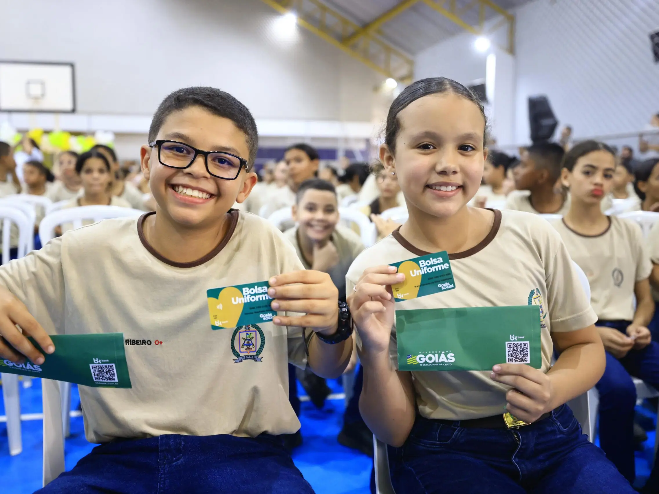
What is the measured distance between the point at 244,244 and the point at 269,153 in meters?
12.2

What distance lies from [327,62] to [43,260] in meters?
13.4

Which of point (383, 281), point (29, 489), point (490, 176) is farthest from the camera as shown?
point (490, 176)

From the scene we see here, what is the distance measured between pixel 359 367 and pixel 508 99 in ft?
29.8

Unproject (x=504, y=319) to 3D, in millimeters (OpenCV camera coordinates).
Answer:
(290, 121, 904)

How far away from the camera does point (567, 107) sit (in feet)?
29.1

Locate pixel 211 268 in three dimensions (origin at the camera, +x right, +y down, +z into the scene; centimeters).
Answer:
(-23, 4, 105)

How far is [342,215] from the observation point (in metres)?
3.08

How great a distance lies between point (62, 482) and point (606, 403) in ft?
4.79

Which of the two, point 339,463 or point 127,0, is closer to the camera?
point 339,463

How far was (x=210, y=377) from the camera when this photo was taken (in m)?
1.01

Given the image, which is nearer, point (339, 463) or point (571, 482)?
point (571, 482)

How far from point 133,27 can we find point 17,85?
2721 mm

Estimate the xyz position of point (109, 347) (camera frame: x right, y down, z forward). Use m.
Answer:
(-0.35, 0.16, 0.85)

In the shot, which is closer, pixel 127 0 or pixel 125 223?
pixel 125 223

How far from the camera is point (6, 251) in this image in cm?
232

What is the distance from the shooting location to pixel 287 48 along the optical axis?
42.8 feet

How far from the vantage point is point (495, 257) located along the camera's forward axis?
1110 millimetres

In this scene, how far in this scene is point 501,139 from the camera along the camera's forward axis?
10.7m

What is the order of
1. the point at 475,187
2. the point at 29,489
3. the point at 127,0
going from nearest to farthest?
1. the point at 475,187
2. the point at 29,489
3. the point at 127,0

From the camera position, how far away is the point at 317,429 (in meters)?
2.34

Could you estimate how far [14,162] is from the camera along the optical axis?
5194mm

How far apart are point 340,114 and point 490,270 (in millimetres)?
13211
